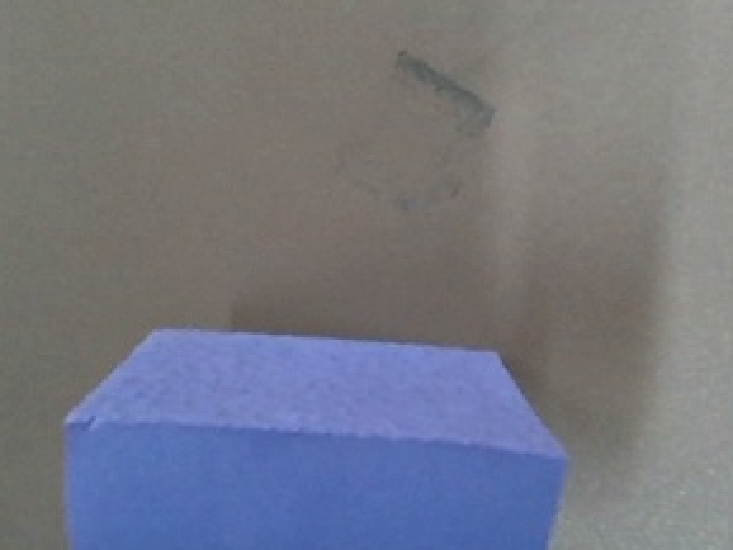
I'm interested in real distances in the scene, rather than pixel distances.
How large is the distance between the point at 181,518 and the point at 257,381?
25 mm

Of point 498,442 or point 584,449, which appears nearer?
point 498,442

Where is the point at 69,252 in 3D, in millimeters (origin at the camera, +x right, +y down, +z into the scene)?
(-55, -4, 184)

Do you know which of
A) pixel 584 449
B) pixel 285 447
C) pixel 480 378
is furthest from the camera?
pixel 584 449

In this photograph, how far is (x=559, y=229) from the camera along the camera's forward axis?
17.1 cm

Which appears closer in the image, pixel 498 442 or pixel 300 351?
pixel 498 442

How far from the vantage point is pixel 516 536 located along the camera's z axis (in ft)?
0.39

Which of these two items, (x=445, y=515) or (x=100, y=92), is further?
(x=100, y=92)

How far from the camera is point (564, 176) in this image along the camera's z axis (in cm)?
16.9

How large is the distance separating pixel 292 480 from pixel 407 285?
6.6cm

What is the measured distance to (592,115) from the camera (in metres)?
0.17

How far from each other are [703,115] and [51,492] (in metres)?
0.14

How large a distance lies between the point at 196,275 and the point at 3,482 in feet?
0.19

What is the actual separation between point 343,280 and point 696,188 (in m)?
0.06

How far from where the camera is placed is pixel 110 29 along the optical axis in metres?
0.18

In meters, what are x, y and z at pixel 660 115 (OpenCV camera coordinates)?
(0.050, -0.027, 0.166)

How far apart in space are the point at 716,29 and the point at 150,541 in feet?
0.39

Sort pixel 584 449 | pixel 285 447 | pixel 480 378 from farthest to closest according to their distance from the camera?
pixel 584 449 → pixel 480 378 → pixel 285 447

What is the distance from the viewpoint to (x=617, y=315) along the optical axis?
0.17m

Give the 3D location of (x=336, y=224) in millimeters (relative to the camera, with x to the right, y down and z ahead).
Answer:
(-5, -9, 176)

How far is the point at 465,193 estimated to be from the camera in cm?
17.2

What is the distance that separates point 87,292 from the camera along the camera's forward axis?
0.18 metres

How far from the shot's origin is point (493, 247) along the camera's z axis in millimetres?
173
